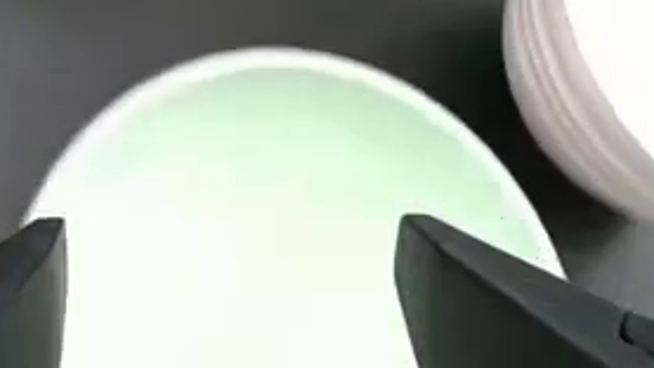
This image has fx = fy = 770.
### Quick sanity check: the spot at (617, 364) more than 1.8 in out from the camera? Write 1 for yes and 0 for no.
1

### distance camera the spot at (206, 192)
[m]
0.243 m

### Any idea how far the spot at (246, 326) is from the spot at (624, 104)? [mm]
137 mm

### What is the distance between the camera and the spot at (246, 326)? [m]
0.247 m

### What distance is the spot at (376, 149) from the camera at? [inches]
9.3 in

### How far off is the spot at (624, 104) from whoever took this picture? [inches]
10.2 in

